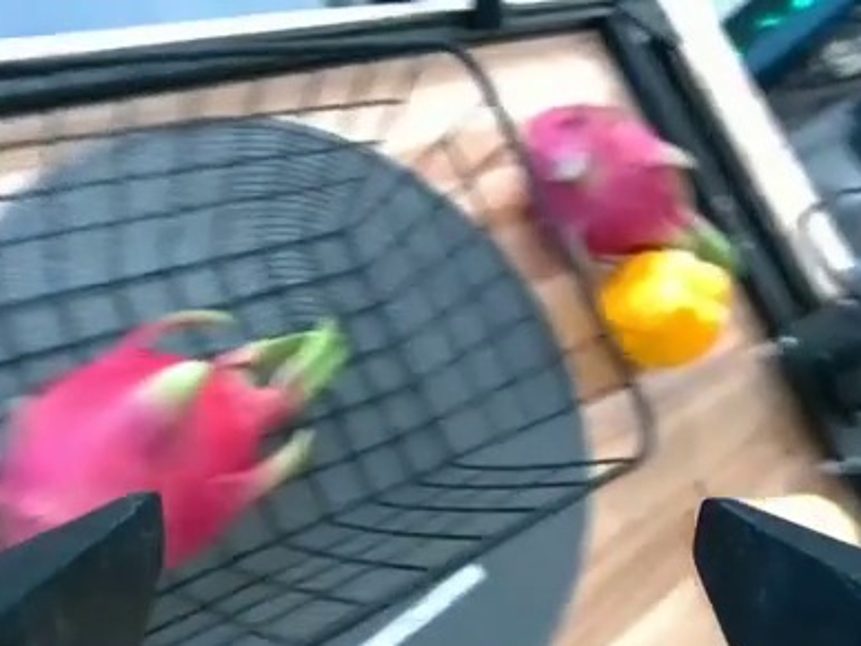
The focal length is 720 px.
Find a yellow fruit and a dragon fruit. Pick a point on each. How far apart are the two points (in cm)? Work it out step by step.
Yellow fruit: pixel (669, 291), depth ≈ 46.4 cm
Dragon fruit: pixel (156, 420), depth ≈ 26.8 cm
Offset across the image ≈ 28.2 cm
Depth offset = 46.4 − 26.8 = 19.6 cm
Total distance = √(offset across the image² + depth offset²) = √(28.2² + 19.6²) = 34.3 cm
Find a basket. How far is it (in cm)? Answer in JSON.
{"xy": [274, 196], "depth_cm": 42.3}
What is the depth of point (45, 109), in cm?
37.9
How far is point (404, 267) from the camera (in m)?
0.450
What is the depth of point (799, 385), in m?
0.579
